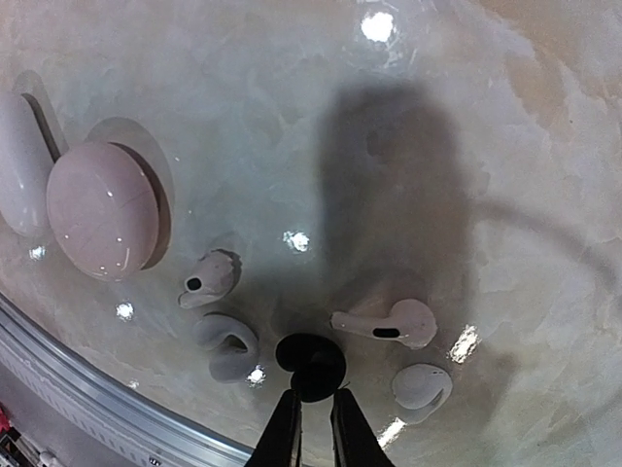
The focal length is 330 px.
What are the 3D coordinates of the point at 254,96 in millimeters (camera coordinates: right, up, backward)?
(-16, 37, -86)

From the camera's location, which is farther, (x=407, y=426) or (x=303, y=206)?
(x=407, y=426)

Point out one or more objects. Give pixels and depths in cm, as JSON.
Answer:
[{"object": "black earbud", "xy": [309, 356], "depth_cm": 10.8}, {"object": "counter", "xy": [437, 146], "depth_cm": 8.1}]

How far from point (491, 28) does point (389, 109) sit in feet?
0.119

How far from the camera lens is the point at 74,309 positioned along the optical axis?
143mm

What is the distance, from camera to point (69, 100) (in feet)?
0.317

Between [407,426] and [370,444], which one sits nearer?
[370,444]

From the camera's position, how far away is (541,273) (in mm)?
88

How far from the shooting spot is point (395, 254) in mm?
95

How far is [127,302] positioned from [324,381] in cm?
9.1

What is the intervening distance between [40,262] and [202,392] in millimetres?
112

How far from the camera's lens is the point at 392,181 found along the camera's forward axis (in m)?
0.087

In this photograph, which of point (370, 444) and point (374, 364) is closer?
point (370, 444)

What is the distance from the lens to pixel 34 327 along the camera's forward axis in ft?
0.560

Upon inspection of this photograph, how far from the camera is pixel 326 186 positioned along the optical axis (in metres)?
0.092

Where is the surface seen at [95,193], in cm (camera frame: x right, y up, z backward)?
(-6.7, 1.2, -8.7)

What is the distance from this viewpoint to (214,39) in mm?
81

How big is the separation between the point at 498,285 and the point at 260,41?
100 millimetres
